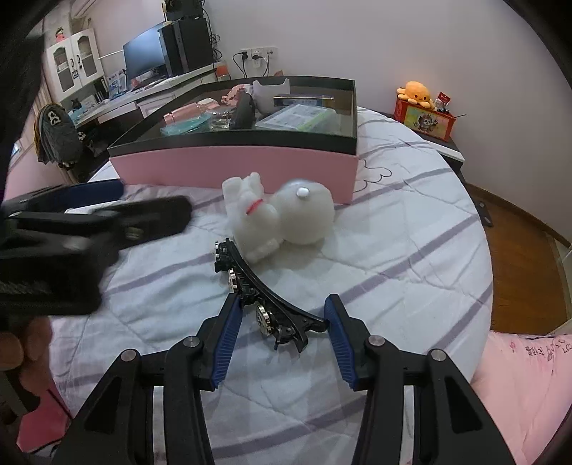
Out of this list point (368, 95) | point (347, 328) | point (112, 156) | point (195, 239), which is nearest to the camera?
point (347, 328)

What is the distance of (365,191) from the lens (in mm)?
180

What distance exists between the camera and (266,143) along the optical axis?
0.494 feet

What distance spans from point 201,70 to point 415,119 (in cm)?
123.0

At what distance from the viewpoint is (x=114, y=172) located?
252mm

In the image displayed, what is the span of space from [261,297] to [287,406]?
0.204 ft

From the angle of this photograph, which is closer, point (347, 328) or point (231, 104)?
point (347, 328)

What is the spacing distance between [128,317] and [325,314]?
135 millimetres

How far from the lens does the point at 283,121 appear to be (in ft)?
0.66

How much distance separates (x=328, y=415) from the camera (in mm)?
86

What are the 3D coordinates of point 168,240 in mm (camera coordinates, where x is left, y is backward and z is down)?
(94, -166, -4)

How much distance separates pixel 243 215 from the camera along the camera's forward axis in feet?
0.40

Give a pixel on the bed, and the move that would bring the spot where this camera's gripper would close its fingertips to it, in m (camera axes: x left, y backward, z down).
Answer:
(411,250), offset (-0.093, -0.011, -0.032)

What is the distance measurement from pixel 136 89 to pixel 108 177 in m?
1.57

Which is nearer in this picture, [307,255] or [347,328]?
[347,328]

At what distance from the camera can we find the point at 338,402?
3.52 inches

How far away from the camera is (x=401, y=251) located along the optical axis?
0.14m

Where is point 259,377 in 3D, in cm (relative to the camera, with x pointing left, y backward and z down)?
(1.2, -10.1, 7.0)
